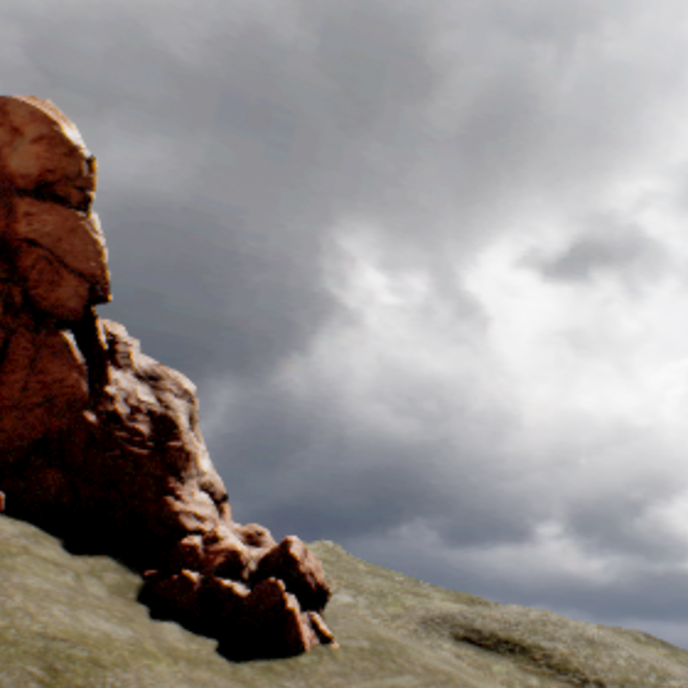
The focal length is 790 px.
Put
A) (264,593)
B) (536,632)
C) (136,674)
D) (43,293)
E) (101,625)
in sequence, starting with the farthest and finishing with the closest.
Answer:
(536,632) → (43,293) → (264,593) → (101,625) → (136,674)

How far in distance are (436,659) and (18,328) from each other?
33.8 feet

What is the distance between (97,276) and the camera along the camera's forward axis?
17563 mm

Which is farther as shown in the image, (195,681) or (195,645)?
(195,645)

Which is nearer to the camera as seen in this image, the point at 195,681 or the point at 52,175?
the point at 195,681

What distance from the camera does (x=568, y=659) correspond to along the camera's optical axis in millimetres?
33988

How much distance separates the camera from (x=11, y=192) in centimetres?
1703

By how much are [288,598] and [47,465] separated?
554 centimetres

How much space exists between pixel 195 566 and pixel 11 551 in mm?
2920

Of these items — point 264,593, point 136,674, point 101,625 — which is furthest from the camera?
point 264,593

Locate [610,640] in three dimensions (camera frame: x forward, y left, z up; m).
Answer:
(36.83, -13.23, -14.66)

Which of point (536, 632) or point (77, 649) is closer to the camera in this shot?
point (77, 649)

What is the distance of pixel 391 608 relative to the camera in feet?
137

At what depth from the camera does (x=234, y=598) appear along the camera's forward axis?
14.3 meters

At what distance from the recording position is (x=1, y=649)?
10213 mm

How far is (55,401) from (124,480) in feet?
6.75

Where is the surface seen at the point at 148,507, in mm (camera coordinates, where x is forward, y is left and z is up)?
(17089, 3663, -3304)

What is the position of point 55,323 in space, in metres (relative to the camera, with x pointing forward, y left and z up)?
(16.96, 5.33, 0.39)

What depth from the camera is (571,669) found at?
33.2 m

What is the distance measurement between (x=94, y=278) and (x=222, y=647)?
8.07m

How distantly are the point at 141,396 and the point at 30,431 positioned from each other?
9.78 ft

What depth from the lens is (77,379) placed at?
56.8 ft

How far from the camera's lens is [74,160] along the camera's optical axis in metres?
17.2
